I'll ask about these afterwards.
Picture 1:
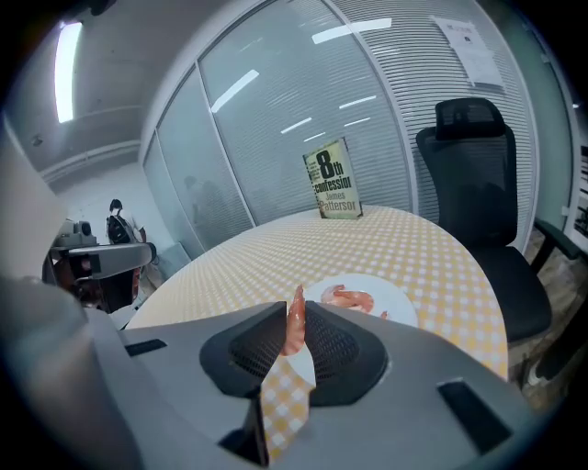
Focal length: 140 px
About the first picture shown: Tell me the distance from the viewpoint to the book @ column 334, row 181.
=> Its depth is about 41 cm.
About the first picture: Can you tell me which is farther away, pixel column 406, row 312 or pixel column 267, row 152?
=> Pixel column 267, row 152 is further away.
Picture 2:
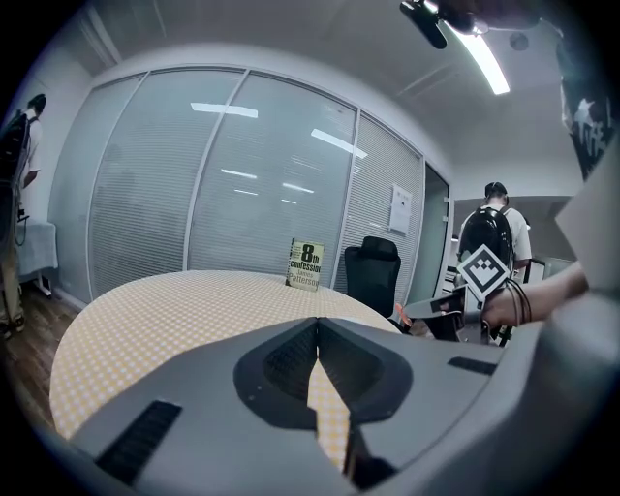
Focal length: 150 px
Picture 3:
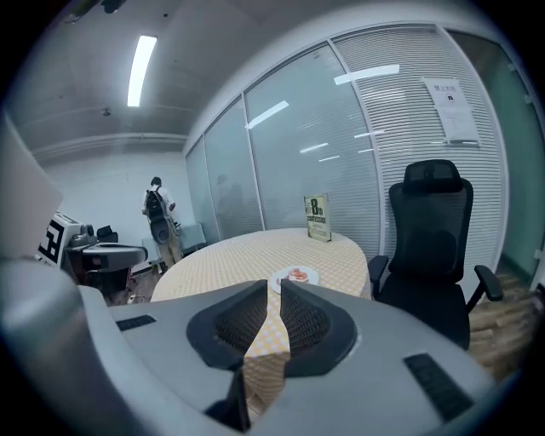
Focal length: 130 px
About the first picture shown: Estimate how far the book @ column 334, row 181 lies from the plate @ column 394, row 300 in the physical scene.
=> ~37 cm
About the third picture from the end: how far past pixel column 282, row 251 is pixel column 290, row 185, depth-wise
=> 44 cm more distance.
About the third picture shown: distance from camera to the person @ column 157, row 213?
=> Maybe 160 cm.
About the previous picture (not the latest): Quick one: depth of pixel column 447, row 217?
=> Roughly 185 cm.
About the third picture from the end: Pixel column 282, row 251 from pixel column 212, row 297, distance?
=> 22 cm
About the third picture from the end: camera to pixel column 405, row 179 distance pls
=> It's roughly 57 cm from the lens.
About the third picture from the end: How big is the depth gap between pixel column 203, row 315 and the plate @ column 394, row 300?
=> 10 cm more distance.
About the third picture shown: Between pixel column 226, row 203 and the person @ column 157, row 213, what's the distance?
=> Close to 114 cm.
